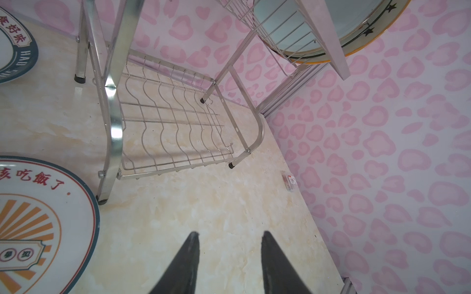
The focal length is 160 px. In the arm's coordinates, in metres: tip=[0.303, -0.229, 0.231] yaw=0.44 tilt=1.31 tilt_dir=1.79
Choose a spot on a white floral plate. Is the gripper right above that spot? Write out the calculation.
White floral plate: at (49, 214)
Going straight down, the gripper lands at: (120, 285)
Offset right in the image ≈ -0.107 m
Offset up in the image ≈ 0.059 m
Image right, in the arm's axes = (cos(yaw), sin(yaw)) = (cos(0.44), sin(0.44)) = (0.905, 0.426)
Image up, in the arm's axes = (-sin(yaw), cos(yaw)) = (-0.426, 0.905)
Move = offset right · image right + offset up · image up = -0.107 · (0.905, 0.426) + 0.059 · (-0.426, 0.905) = (-0.122, 0.008) m
New position = tip + move = (0.303, -0.229) + (-0.122, 0.008) = (0.181, -0.221) m
Length of the move = √((-0.122)² + 0.008²) = 0.122 m
Lined up (within 0.02 m)? 0.122 ≥ 0.02, so no
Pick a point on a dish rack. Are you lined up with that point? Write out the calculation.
Dish rack: at (161, 104)
Going straight down, the gripper lands at: (120, 285)
Offset right in the image ≈ -0.047 m, after correcting for the viewing angle (in raw pixels, the point is right of the landing spot)
Offset up in the image ≈ 0.342 m
Image right, in the arm's axes = (cos(yaw), sin(yaw)) = (cos(0.44), sin(0.44)) = (0.905, 0.426)
Image up, in the arm's axes = (-sin(yaw), cos(yaw)) = (-0.426, 0.905)
Move = offset right · image right + offset up · image up = -0.047 · (0.905, 0.426) + 0.342 · (-0.426, 0.905) = (-0.188, 0.289) m
New position = tip + move = (0.303, -0.229) + (-0.188, 0.289) = (0.115, 0.060) m
Length of the move = √((-0.188)² + 0.289²) = 0.345 m
Lined up (within 0.02 m)? 0.345 ≥ 0.02, so no
